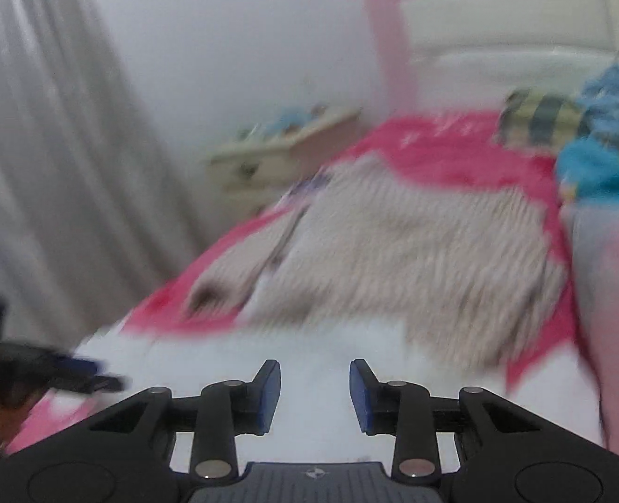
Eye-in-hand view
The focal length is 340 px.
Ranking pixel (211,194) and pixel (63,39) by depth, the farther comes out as pixel (211,194).
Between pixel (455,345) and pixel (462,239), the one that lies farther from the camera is pixel (462,239).
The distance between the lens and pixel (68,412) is 0.374 metres.
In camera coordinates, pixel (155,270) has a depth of 1.319 metres.
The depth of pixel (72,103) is 1.009 metres.
